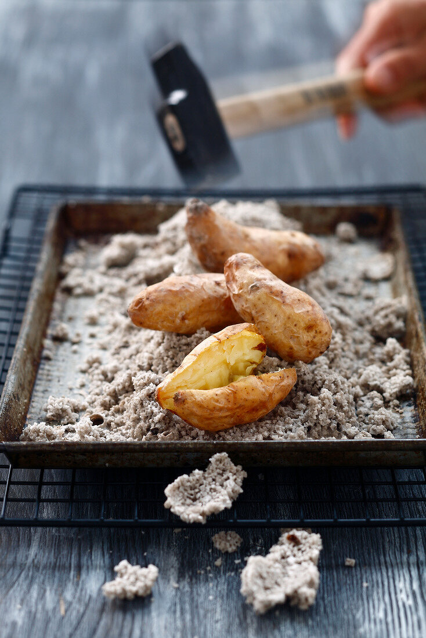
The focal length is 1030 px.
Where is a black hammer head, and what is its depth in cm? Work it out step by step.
Pixel: (191, 120)
Opposite edges: (166, 45), (214, 183)
Span in pixels = sqrt((214 - 166)**2 + (183 - 45)**2) = 146 px
Physical span ~ 10.6 cm
Distance from the camera = focal length * physical span / span in pixels = 1030 * 10.6 / 146 = 74.8 cm
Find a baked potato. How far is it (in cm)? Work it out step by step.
Pixel: (224, 382)
Opposite edges: (159, 402), (293, 368)
Span in pixels = sqrt((293 - 159)**2 + (402 - 368)**2) = 138 px
Physical span ~ 7.7 cm
Distance from the camera = focal length * physical span / span in pixels = 1030 * 7.7 / 138 = 57.5 cm
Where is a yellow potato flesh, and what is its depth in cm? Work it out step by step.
Pixel: (217, 365)
Opposite edges: (159, 396), (263, 340)
Span in pixels = sqrt((263 - 159)**2 + (396 - 340)**2) = 118 px
Physical span ~ 6.6 cm
Distance from the camera = focal length * physical span / span in pixels = 1030 * 6.6 / 118 = 57.6 cm
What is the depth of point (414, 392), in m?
0.63
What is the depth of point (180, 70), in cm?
75.0
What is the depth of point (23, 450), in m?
0.56
